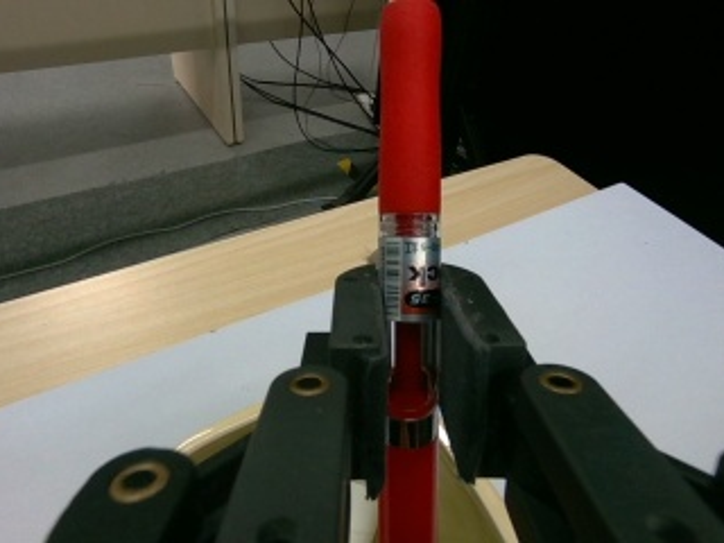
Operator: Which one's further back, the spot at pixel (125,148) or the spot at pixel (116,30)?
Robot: spot at pixel (125,148)
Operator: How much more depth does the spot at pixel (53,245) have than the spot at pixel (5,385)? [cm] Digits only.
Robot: 102
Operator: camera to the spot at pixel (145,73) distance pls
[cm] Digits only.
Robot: 209
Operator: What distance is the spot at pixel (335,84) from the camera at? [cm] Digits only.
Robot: 216
